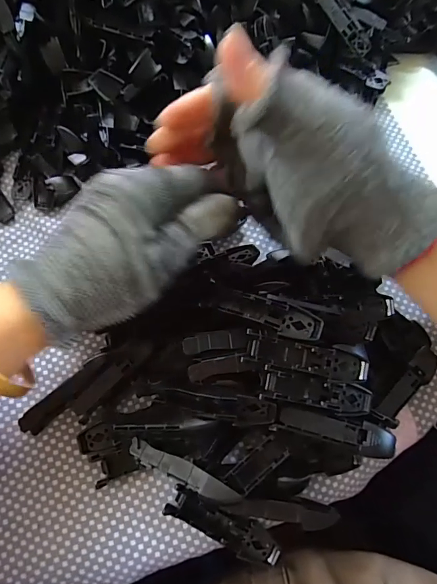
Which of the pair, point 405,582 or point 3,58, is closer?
point 405,582

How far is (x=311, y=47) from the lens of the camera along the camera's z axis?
1.115 ft

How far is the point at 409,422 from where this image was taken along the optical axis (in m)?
0.267

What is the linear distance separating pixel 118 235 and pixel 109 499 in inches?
6.45

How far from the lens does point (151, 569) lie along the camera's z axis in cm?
23.8

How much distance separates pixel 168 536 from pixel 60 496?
0.069m

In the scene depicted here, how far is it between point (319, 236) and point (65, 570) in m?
0.235

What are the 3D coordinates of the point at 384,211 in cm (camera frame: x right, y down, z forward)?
(8.0, -3.9, 19.7)

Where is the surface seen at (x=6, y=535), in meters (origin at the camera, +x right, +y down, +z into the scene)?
(-0.124, 0.142, 0.238)

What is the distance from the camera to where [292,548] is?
29.7 cm

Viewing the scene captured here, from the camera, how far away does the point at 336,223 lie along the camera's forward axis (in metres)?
0.204

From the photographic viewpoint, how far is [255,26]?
31.4cm

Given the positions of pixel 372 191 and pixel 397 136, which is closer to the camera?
pixel 372 191

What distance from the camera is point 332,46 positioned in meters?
0.336

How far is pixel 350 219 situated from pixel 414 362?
0.112 m

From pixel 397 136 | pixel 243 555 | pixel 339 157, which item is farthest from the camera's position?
pixel 397 136

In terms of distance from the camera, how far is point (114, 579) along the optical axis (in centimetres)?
23.7

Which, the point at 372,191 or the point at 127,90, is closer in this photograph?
the point at 372,191

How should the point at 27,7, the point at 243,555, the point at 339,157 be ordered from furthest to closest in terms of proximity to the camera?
the point at 27,7
the point at 243,555
the point at 339,157

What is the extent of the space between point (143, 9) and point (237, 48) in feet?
0.543

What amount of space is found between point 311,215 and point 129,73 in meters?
0.190

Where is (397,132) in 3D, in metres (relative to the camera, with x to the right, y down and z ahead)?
(0.151, -0.135, 0.344)

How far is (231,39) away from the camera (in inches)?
6.62
